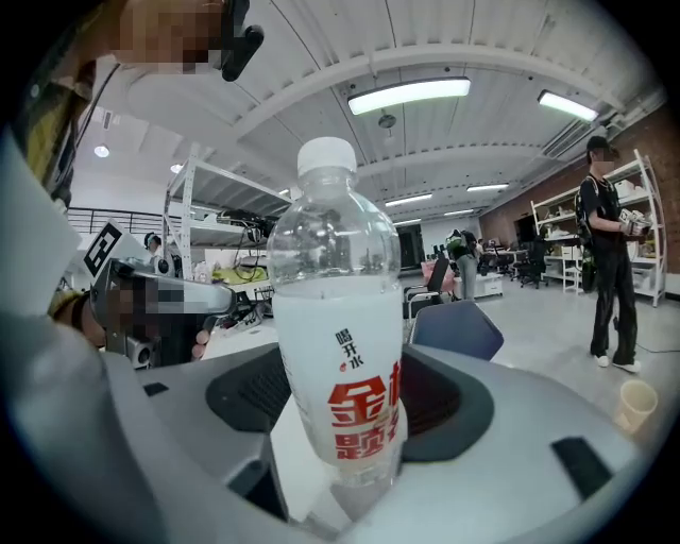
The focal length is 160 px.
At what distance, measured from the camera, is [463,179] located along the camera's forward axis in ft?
10.90

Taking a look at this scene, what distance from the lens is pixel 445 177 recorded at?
3.35 meters

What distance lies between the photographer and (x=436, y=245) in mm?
4901

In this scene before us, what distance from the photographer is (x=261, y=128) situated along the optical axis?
5.032 feet

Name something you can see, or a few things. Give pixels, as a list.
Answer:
- bottle (341, 329)

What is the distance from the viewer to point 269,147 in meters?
1.92

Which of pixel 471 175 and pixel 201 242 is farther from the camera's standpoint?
pixel 471 175

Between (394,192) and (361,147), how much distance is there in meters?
2.31

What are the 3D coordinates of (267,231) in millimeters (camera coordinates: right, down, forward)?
(-634, -297, 1241)

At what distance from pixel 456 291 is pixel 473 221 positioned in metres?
3.63

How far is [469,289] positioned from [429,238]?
3.06 meters

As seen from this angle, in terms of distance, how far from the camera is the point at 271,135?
1.71 meters

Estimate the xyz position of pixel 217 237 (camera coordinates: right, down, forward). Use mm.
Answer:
(-1017, -237, 1086)

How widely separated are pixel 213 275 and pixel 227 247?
0.61 m

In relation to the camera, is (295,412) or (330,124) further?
(330,124)

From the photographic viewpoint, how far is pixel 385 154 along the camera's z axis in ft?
8.29

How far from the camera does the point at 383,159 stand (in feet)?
8.80

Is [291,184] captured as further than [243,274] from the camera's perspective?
Yes
